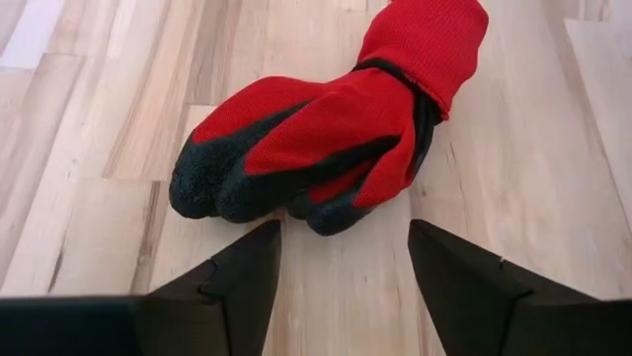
Q: What depth would a depth sensor at the camera report for point column 116, row 175? (Unit: inches) Answer in a sentence.
A: The distance from the camera to point column 116, row 175 is 6.9 in.
Q: From where this photo was taken, how far away is point column 525, row 17? (Unit: inches) Answer in a sentence.
A: The picture puts point column 525, row 17 at a depth of 9.8 in.
Q: Estimate the distance from the camera to point column 592, row 84. (Unit: inches) Answer in a sentence.
A: Seen from the camera, point column 592, row 84 lies at a depth of 9.1 in.
Q: Determine the distance from point column 367, row 332 to point column 525, row 17. (Unit: inches) Answer in a sentence.
A: In the real scene, point column 367, row 332 and point column 525, row 17 are separated by 10.4 in, point to point.
Q: How far back from the lens is point column 367, row 332? (Unit: inches) Answer in a sentence.
A: Point column 367, row 332 is at a depth of 6.2 in.
Q: Where along the depth axis is point column 501, row 233, counting from the camera? (Unit: inches) Answer in a sentence.
A: In camera coordinates, point column 501, row 233 has a depth of 7.2 in.
Q: Kindly provide the distance between point column 505, row 198 and point column 592, row 84. (Unit: inches) Reply in plain English.
A: Straight-line distance, point column 505, row 198 to point column 592, row 84: 4.9 in.
Q: From the viewpoint of this shot, is point column 84, row 156 under 5 in away? Return a boolean.
A: False
